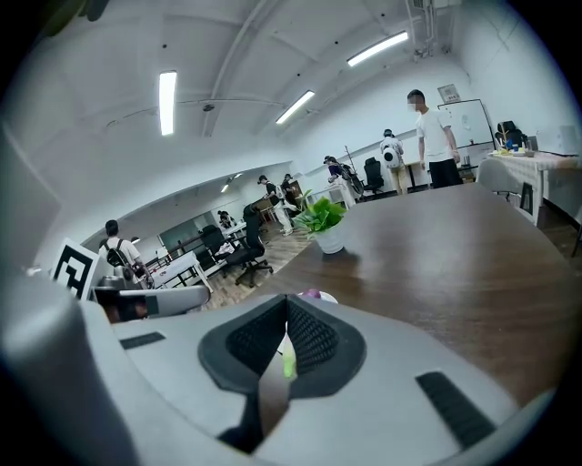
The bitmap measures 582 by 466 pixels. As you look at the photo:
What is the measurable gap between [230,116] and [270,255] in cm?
357.2

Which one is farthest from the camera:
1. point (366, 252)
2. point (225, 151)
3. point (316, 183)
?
point (316, 183)

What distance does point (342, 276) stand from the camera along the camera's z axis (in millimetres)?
337

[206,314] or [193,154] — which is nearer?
[206,314]

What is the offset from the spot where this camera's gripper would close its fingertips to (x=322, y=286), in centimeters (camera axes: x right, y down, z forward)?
(9.0, 9.2, 22.9)

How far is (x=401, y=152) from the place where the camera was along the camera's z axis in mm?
2185

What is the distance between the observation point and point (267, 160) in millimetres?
4377

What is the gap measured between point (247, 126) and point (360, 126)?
3214mm

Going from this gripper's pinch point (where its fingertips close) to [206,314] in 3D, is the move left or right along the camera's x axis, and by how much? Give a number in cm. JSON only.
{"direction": "left", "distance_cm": 3.9}

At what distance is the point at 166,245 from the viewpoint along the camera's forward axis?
382.6 centimetres

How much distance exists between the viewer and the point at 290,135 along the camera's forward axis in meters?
4.46

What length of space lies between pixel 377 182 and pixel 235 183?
16.721ft

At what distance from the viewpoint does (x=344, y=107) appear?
2.88 meters

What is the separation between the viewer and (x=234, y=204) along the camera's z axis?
204.89 inches

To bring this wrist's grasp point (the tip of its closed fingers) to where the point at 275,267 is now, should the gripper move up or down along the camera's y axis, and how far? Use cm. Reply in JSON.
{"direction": "down", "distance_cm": 56.6}

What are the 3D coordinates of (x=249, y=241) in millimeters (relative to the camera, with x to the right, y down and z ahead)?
(-643, 183, 2118)

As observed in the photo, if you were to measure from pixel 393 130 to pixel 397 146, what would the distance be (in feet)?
2.35

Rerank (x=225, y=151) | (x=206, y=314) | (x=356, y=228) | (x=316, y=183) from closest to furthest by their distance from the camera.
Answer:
(x=206, y=314) < (x=356, y=228) < (x=225, y=151) < (x=316, y=183)

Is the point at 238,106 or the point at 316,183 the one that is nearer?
the point at 238,106

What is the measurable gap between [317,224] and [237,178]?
580.4cm

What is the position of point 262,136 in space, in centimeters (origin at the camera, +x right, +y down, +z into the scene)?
(-96.2, -320.6, 417.0)

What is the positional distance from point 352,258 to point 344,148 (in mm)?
4165

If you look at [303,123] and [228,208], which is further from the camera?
[228,208]

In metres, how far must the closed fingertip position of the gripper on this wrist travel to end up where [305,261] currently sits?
0.39

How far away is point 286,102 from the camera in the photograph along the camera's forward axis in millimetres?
2766

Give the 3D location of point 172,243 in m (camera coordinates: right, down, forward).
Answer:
(-4.142, 0.473, 3.956)

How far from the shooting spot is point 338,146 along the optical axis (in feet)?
11.72
